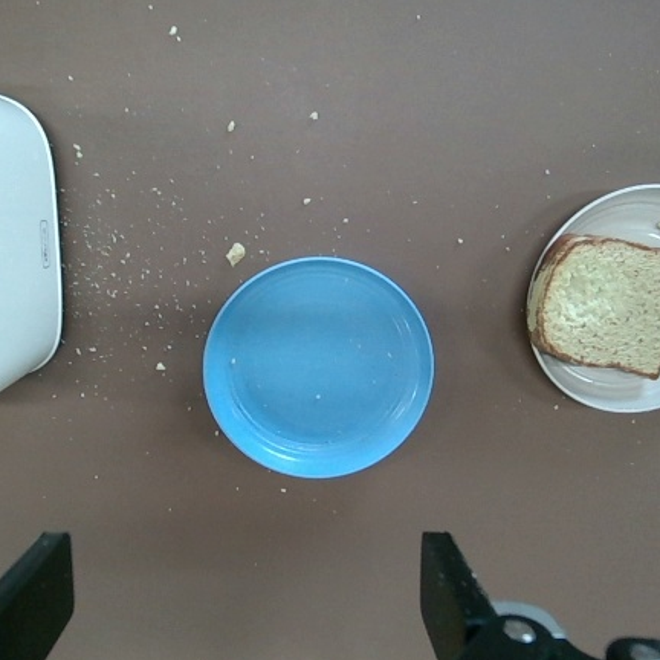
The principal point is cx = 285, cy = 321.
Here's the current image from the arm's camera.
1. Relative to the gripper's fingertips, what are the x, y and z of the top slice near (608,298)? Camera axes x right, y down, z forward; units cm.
(27.7, -8.1, 32.2)
